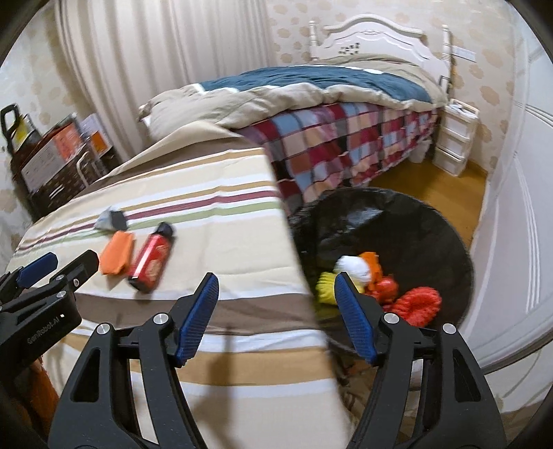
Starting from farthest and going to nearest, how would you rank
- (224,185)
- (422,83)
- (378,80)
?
1. (422,83)
2. (378,80)
3. (224,185)

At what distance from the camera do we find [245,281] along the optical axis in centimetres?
15.2

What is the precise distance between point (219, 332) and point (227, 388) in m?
0.04

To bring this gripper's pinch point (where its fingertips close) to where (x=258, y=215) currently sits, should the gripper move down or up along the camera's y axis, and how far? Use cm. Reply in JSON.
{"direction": "up", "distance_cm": 4.3}

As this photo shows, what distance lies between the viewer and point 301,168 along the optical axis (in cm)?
56.7

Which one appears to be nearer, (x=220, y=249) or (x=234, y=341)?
(x=234, y=341)

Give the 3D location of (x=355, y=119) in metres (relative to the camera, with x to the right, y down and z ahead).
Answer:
(0.263, -0.347, 0.621)

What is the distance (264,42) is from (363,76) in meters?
1.58

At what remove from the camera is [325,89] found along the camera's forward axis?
521 mm

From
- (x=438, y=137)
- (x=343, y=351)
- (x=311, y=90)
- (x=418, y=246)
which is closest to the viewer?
(x=343, y=351)

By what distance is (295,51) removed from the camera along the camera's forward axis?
1934mm

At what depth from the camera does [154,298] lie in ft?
0.48

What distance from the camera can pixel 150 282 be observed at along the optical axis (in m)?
0.15

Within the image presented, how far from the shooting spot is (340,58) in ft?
4.92

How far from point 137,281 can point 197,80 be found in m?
2.07

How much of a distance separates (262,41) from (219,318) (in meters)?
2.56

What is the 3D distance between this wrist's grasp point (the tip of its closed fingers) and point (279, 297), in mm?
18

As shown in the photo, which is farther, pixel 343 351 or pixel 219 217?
pixel 219 217

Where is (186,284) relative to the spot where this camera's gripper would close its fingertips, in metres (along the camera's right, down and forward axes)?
(-0.073, 0.013, 0.024)

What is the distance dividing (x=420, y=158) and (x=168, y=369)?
1.78m

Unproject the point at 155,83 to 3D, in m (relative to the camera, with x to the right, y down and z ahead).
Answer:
(-1.061, -1.218, 1.330)

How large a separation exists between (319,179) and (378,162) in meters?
0.39

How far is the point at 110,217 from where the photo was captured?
19.3 centimetres

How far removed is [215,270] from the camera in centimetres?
16.1

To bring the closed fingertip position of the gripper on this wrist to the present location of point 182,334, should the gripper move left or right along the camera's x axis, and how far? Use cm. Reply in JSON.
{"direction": "left", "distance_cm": 3.8}

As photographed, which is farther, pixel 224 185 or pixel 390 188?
pixel 390 188

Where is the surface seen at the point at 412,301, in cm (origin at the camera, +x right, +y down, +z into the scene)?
(17.2, 9.9, 21.8)
